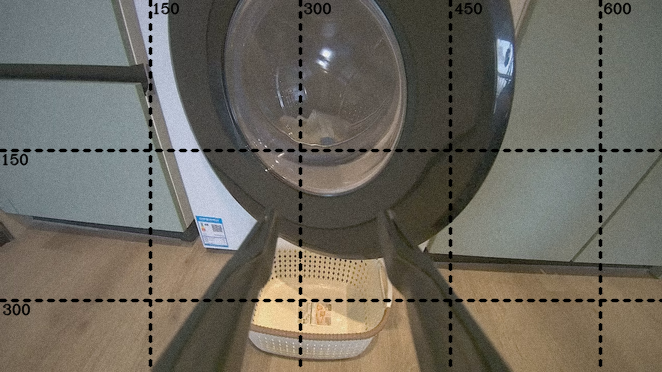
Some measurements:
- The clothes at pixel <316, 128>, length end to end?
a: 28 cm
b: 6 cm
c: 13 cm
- c: 13 cm
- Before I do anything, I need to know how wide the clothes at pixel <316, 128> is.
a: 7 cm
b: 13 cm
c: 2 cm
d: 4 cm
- a: 7 cm
